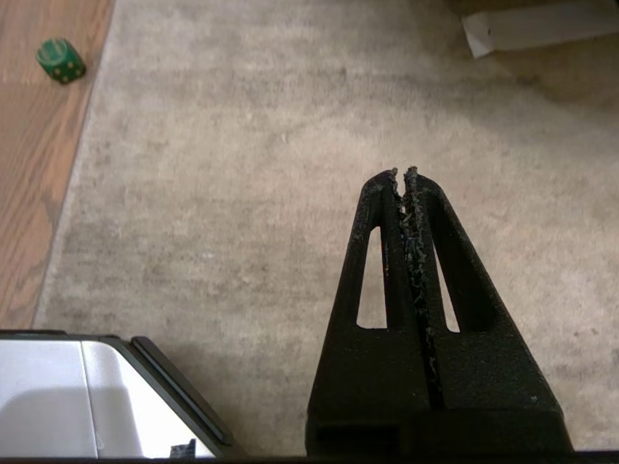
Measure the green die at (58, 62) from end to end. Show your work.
True size ≈ 5.7 cm
Edges: (46, 72), (75, 49)
Size in the image = √((75 − 46)² + (72 − 49)²) = 37 px
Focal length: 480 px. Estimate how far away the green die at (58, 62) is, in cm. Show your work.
Distance from the camera = focal length × true size ÷ size in the image = 480 × 5.7 ÷ 37 = 73.9 cm
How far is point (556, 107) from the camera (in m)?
0.750
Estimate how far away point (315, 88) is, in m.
0.755
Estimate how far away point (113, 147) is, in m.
0.720
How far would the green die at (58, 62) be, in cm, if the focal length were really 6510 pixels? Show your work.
Distance from the camera = focal length × true size ÷ size in the image = 6510 × 5.7 ÷ 37 = 1002.9 cm
